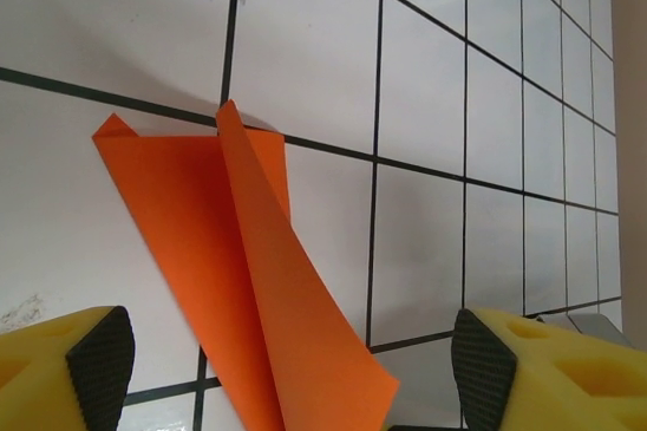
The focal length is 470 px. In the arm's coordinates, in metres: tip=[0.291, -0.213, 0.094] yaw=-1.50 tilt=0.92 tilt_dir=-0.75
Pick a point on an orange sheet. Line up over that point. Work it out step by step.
Orange sheet: at (206, 197)
Where the gripper would land: (114, 281)
Error right in the picture ≈ 0.034 m
Error up in the picture ≈ 0.028 m
Picture right, in the arm's axes = (cos(yaw), sin(yaw)) = (cos(-1.50), sin(-1.50)) = (0.071, -0.997)
Picture up, in the arm's axes = (-sin(yaw), cos(yaw)) = (0.997, 0.071)
Move = error right · picture right + error up · picture up = 0.034 · (0.071, -0.997) + 0.028 · (0.997, 0.071) = (0.030, -0.032) m
Target = tip + move = (0.291, -0.213) + (0.030, -0.032) = (0.321, -0.245) m
Length of the move = √(0.030² + (-0.032)²) = 0.044 m
Lined up before moving (within 0.02 m)? 0.044 ≥ 0.02, so no
